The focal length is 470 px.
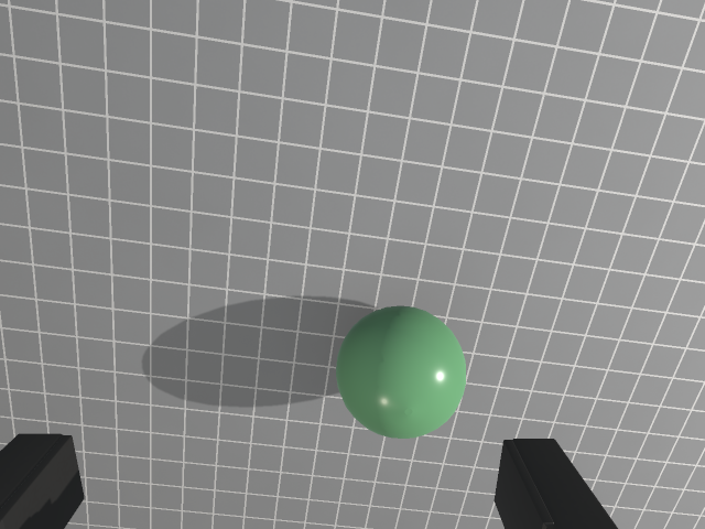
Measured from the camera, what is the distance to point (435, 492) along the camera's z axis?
0.879ft

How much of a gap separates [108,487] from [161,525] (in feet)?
0.126

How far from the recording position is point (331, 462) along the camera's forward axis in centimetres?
25.9

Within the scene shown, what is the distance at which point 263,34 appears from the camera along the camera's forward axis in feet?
0.606

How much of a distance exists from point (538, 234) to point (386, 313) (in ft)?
0.267

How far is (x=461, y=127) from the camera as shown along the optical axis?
7.80 inches

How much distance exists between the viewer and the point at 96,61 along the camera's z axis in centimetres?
18.7

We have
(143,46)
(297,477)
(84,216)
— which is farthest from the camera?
(297,477)

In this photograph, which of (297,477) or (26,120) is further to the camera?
(297,477)

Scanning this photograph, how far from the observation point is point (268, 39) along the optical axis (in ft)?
0.608

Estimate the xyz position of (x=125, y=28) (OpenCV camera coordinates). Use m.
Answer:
(-0.089, -0.093, 0.183)

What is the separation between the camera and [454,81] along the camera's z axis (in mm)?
192

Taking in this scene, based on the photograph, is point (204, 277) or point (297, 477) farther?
point (297, 477)

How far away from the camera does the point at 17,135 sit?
19.6 centimetres

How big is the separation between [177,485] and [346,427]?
0.337 feet

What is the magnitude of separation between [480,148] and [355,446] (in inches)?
6.63

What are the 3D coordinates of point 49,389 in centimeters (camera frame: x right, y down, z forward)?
(-15.6, 6.4, 24.0)

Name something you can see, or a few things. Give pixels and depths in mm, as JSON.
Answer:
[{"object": "ball", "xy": [401, 371], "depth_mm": 178}]
